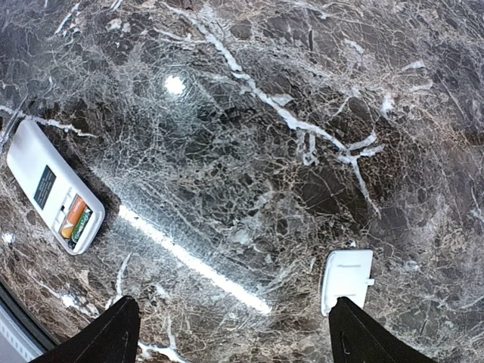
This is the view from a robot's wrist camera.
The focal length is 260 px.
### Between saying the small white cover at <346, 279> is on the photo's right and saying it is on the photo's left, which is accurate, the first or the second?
the first

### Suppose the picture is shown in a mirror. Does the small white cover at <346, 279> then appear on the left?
yes

